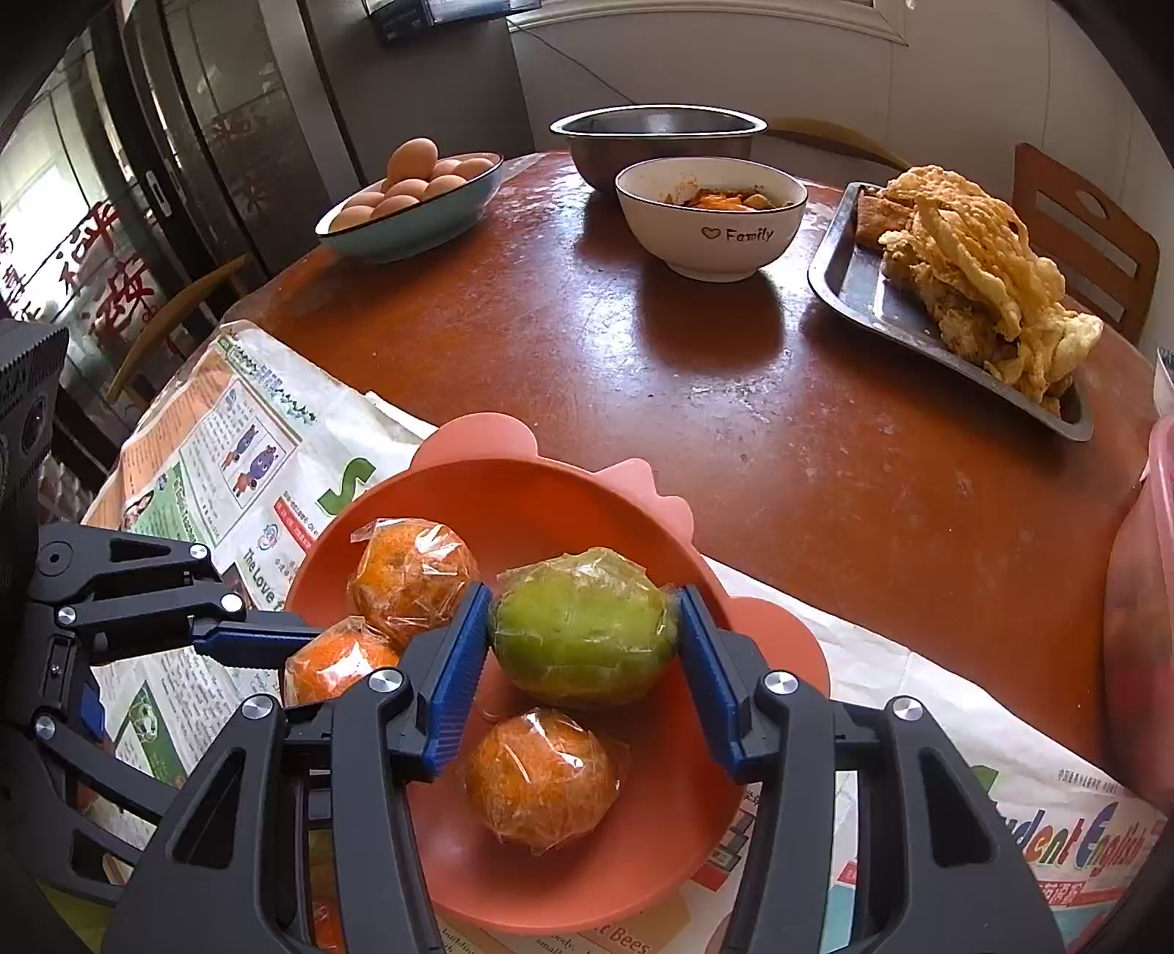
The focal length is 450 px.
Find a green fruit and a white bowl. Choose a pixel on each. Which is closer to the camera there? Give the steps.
Green fruit: at (585, 630), depth ~ 9.9 cm
White bowl: at (698, 243), depth ~ 20.4 cm
Compare the depths: 9.9 < 20.4
Closer to the camera: green fruit
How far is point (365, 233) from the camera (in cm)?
28.3
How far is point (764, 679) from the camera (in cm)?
7.4
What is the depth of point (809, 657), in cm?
10.1
